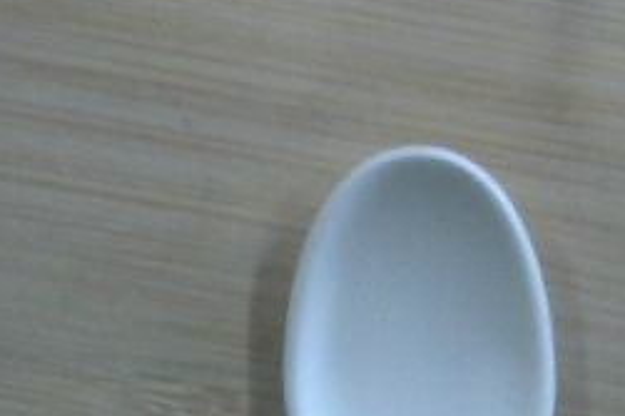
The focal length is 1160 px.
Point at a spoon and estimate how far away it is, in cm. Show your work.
Pixel: (419, 354)
Opposite edges: (287, 393), (554, 393)
Size in the image = 554 − 287 = 267 px
Actual size ≈ 3.3 cm
Depth = focal length × actual size / size in the image = 1160 × 3.3 / 267 = 14.3 cm
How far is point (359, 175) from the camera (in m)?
0.144
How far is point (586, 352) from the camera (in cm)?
15.1
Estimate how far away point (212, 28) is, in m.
0.148
